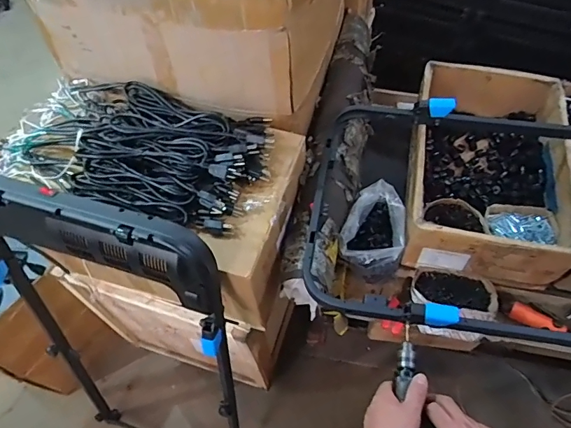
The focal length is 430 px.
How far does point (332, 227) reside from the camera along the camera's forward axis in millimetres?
864

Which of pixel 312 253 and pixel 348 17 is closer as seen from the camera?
pixel 312 253

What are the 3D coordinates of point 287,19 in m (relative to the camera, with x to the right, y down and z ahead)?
(0.005, -0.330, 0.744)

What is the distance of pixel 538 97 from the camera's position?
1.11m

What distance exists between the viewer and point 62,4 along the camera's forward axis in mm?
841

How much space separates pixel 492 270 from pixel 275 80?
60.2 cm

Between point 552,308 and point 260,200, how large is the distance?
70.6cm

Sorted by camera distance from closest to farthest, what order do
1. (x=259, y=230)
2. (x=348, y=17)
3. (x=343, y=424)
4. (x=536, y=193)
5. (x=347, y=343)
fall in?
(x=259, y=230) → (x=536, y=193) → (x=348, y=17) → (x=343, y=424) → (x=347, y=343)

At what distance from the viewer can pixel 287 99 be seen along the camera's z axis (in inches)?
34.55

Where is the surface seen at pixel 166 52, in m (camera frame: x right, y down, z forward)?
(-0.231, -0.314, 0.859)

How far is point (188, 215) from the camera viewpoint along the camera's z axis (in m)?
0.78

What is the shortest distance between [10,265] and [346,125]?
0.77 meters

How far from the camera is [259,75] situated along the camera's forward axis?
0.84 m

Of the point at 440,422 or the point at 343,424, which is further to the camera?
the point at 343,424

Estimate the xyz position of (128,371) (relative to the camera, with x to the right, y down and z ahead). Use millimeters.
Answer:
(-569, 572, 1591)

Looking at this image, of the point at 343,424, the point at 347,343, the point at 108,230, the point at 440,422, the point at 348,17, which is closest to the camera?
the point at 440,422

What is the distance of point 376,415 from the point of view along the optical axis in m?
0.62

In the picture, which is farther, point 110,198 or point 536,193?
point 536,193

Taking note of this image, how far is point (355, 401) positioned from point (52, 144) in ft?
3.97

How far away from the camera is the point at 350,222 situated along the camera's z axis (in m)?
0.91

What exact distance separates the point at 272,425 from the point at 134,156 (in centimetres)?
105.2

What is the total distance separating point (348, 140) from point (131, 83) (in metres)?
0.47

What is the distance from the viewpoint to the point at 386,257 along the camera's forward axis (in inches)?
35.54
